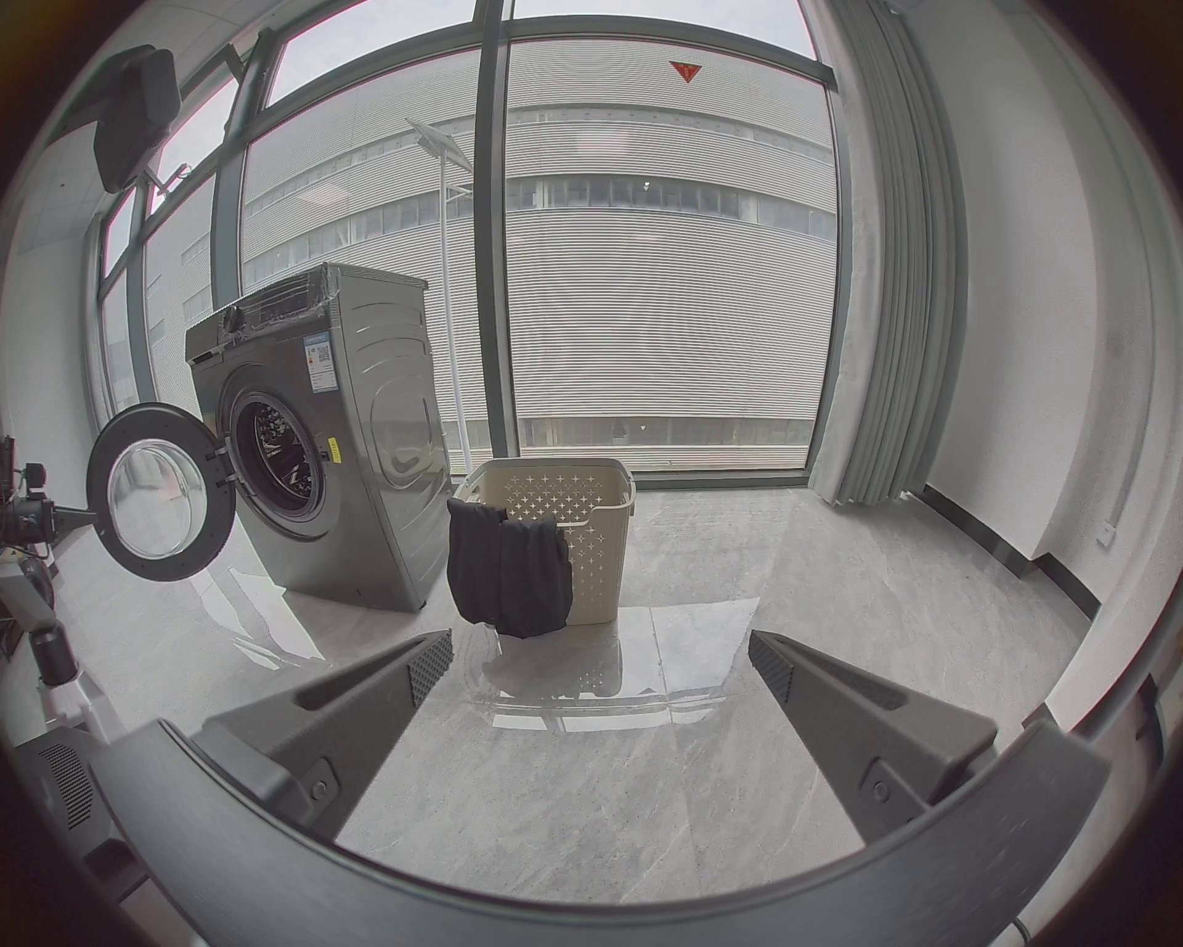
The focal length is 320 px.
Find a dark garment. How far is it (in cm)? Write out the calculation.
Pixel: (536, 563)
Edges: (501, 575), (571, 578)
Apparent span = √((571 − 501)² + (578 − 575)²) = 70 px
Physical span ≈ 14.0 cm
Depth = focal length × physical span / apparent span = 320 × 14.0 / 70 = 64.0 cm
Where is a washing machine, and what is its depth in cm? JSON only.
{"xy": [318, 435], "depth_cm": 52.9}
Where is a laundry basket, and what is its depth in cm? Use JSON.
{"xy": [589, 494], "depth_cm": 84.7}
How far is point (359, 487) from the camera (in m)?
0.57
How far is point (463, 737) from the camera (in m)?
0.48
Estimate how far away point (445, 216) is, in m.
0.92
